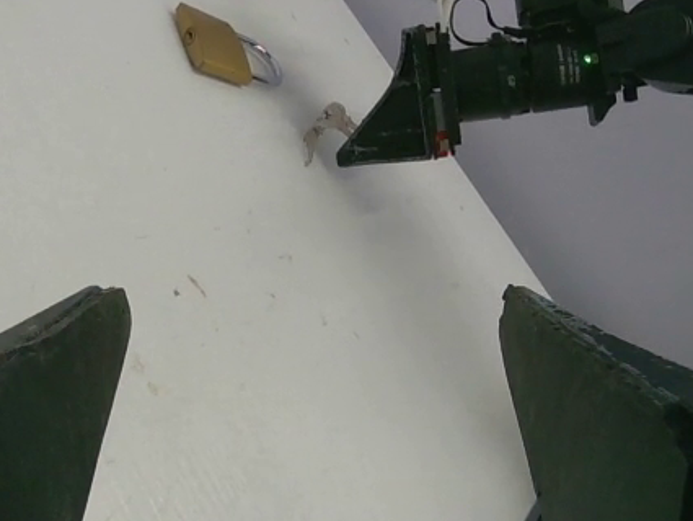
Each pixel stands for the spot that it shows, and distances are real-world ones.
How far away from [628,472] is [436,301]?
17.98 inches

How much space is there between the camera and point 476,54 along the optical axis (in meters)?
0.464

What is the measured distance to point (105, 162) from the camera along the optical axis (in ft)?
1.166

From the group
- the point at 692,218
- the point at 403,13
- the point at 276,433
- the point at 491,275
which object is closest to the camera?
the point at 276,433

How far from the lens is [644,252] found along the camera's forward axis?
0.735m

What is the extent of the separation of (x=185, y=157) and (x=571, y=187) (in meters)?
0.510

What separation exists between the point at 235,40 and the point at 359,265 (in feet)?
0.690

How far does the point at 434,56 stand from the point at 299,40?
0.223 m

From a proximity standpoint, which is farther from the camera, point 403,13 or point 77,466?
point 403,13

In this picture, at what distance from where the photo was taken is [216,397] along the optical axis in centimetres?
32.5

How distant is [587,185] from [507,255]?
0.432ft

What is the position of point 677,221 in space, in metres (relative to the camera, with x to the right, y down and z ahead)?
(0.360, -0.043, 0.713)

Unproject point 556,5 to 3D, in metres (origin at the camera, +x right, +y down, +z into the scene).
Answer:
(0.146, -0.177, 0.442)

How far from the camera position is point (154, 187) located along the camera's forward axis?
37.4 cm

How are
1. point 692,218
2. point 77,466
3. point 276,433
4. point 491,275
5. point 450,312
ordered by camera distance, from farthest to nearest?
point 692,218 → point 491,275 → point 450,312 → point 276,433 → point 77,466

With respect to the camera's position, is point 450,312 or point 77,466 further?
point 450,312

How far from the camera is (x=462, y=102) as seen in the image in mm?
475

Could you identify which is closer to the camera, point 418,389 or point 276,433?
point 276,433

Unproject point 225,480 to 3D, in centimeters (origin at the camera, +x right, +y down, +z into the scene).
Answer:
(-5.7, 10.3, 30.3)

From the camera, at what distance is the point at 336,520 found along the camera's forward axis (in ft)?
1.115

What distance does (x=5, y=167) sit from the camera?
12.02 inches

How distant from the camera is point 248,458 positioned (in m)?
0.320

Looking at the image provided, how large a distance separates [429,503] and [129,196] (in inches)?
10.10
